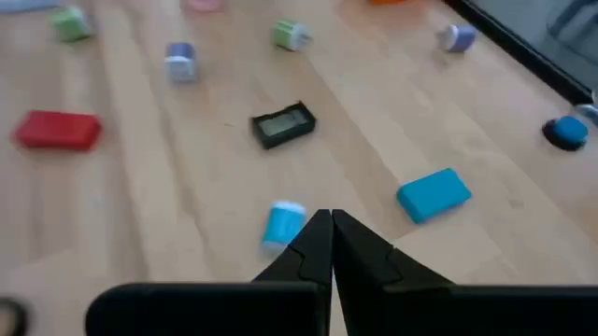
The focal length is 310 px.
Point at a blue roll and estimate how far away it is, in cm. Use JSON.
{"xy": [282, 223], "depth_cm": 23.3}
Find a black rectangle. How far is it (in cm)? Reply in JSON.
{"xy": [283, 125], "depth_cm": 31.1}
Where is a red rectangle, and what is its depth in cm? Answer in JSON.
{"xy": [58, 129], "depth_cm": 27.7}
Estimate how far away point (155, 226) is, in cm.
25.2
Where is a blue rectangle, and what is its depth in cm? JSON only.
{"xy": [433, 195], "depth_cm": 27.8}
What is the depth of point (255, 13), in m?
0.438
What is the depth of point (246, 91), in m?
0.349
